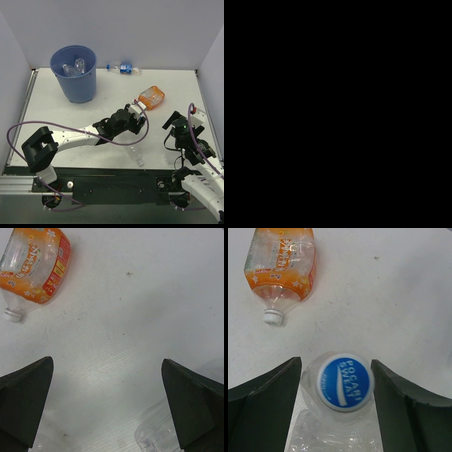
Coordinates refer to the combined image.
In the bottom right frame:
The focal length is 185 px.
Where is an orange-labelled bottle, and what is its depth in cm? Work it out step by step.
Pixel: (281, 265)
Edge pixels: (245, 276), (314, 276)
Apparent span = 314 − 245 = 69 px
Real span ≈ 11.6 cm
Depth = focal length × real span ÷ apparent span = 185 × 11.6 ÷ 69 = 31.1 cm
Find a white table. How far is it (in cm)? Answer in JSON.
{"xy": [393, 297], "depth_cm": 35.3}
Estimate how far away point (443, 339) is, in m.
0.33
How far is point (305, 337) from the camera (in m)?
0.32
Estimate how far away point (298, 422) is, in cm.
27.6
